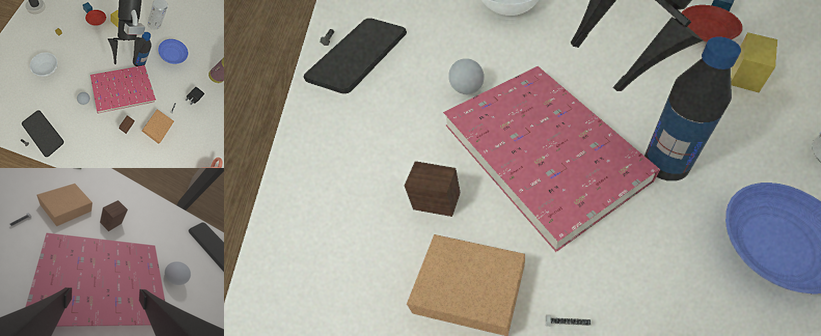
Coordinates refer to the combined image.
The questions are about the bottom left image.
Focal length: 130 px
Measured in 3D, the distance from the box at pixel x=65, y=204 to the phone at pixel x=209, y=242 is 38.4 centimetres.
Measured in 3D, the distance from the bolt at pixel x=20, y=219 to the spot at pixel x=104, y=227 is 17.5 centimetres.
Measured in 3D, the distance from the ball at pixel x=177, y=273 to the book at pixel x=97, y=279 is 15.2 centimetres.
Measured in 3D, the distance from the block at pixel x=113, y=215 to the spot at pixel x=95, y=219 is 6.4 centimetres.
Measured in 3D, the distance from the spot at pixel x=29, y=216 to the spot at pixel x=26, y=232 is 3.8 centimetres.
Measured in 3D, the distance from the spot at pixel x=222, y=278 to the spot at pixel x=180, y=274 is 16.3 centimetres.
